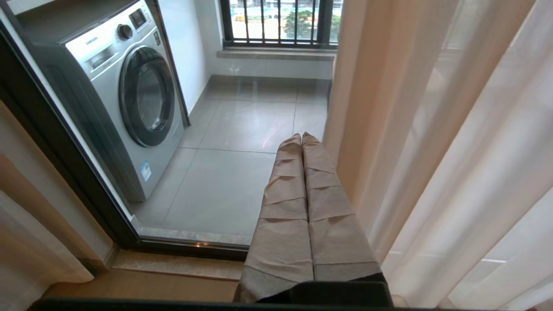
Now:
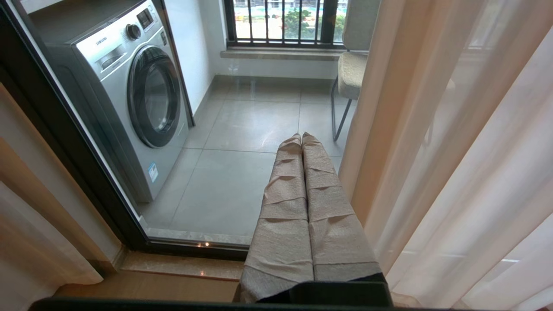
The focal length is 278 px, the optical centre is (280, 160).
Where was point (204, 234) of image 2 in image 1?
[196, 234]
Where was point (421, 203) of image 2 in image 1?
[402, 204]
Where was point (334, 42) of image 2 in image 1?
[330, 42]
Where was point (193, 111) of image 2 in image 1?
[188, 111]
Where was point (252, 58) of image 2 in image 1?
[249, 59]
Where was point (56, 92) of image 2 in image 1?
[42, 91]
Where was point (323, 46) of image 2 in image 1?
[319, 46]
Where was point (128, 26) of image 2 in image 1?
[119, 26]
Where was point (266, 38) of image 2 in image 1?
[262, 38]
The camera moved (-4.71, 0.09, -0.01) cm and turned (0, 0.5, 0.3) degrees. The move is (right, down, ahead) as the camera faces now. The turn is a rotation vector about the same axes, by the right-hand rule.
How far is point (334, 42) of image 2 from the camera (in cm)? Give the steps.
Match in image 1: (330, 42)
Lens distortion: small
Without the rotation = (330, 42) rotated by (0, -0.5, -0.3) degrees = (327, 42)
Disparity in x = 327 - 334 = -7 px, too small to triangulate
Depth by eye ≈ 184.0 cm
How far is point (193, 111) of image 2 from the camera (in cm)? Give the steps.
Match in image 1: (188, 111)
Lens distortion: small
Without the rotation = (188, 111) rotated by (0, -0.5, -0.3) degrees = (185, 111)
Disparity in x = 185 - 193 = -8 px, too small to triangulate
Depth by eye ≈ 168.6 cm
